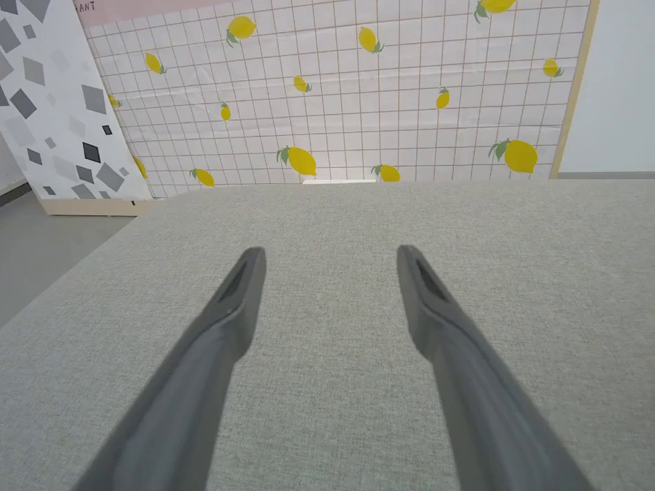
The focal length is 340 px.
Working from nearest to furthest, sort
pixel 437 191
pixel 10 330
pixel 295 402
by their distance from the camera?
pixel 295 402
pixel 10 330
pixel 437 191

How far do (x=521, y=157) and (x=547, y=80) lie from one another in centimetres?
18.7

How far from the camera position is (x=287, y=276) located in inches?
11.73

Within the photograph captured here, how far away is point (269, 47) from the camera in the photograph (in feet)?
2.65

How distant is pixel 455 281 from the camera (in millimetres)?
268

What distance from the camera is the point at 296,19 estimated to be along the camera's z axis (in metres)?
0.76

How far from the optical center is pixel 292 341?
240 mm

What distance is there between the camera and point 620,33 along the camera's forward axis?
0.81m

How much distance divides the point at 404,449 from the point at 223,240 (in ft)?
0.88

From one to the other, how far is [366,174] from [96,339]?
81.5cm

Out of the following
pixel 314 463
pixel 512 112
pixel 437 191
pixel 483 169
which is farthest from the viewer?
pixel 483 169

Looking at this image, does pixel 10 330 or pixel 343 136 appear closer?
pixel 10 330

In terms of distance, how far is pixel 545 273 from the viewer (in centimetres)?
26.4

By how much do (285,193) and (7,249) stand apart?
1.33 metres

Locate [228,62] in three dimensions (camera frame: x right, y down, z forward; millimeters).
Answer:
(-262, -482, 845)

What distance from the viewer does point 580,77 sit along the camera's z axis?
73.9cm

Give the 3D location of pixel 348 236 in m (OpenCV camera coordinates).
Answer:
(0.020, -0.010, 0.338)

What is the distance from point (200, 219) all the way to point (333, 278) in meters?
0.22

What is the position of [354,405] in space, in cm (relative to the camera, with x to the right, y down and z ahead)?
(1.5, 9.5, 20.0)

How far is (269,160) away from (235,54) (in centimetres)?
29.6

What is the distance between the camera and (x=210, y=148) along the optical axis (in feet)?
3.29

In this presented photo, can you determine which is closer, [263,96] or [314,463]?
[314,463]

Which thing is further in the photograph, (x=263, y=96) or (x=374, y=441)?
(x=263, y=96)
